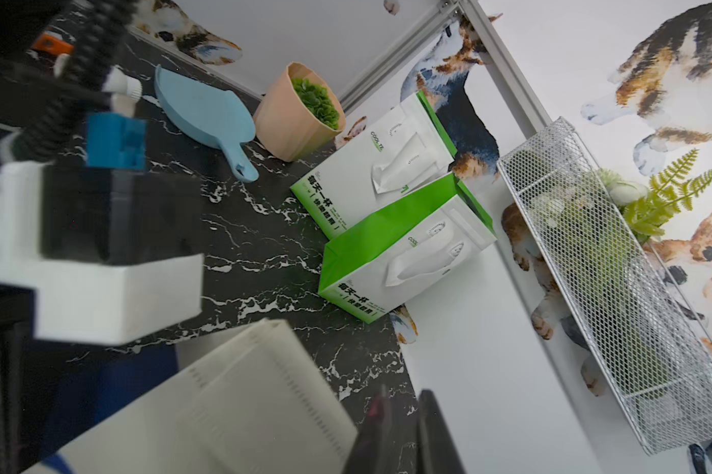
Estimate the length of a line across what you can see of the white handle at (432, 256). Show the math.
True span ≈ 12.4 cm
Edge pixels: (391, 286), (462, 235)
Span in the image = √((462 − 391)² + (286 − 235)²) = 87 px
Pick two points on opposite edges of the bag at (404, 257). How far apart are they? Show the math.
True span ≈ 13.6 cm
Edge pixels: (375, 212), (425, 288)
Span in the image = √((425 − 375)² + (288 − 212)²) = 91 px
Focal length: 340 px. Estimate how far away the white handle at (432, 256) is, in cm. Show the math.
Depth = focal length × true span ÷ span in the image = 340 × 12.4 ÷ 87 = 48.5 cm
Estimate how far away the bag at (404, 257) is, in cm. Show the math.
Depth = focal length × true span ÷ span in the image = 340 × 13.6 ÷ 91 = 50.8 cm
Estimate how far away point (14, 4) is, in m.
0.103
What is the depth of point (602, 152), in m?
0.562
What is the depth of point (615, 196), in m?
0.415
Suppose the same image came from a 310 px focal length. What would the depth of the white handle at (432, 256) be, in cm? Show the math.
Depth = focal length × true span ÷ span in the image = 310 × 12.4 ÷ 87 = 44.2 cm
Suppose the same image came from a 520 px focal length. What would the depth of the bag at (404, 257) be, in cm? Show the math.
Depth = focal length × true span ÷ span in the image = 520 × 13.6 ÷ 91 = 77.7 cm
